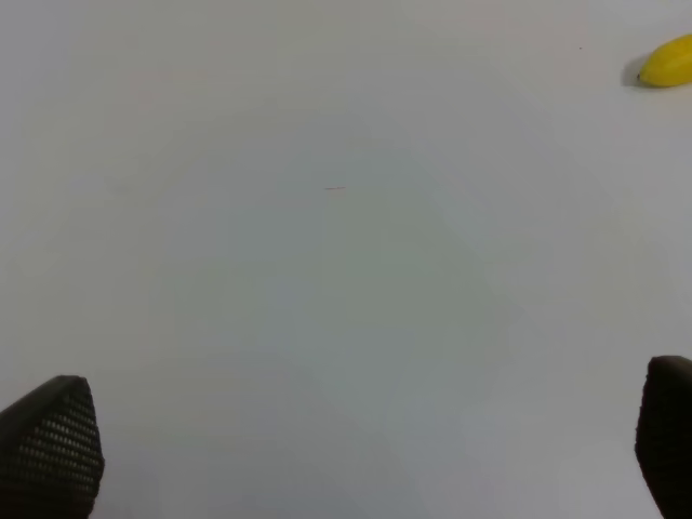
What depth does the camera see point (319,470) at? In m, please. 0.355 meters
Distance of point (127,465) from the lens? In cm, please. 35.4 centimeters
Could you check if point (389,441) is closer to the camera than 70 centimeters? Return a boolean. true
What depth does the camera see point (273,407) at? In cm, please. 37.3 centimeters
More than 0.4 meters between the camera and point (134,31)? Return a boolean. true
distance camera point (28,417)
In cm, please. 9.9 centimeters
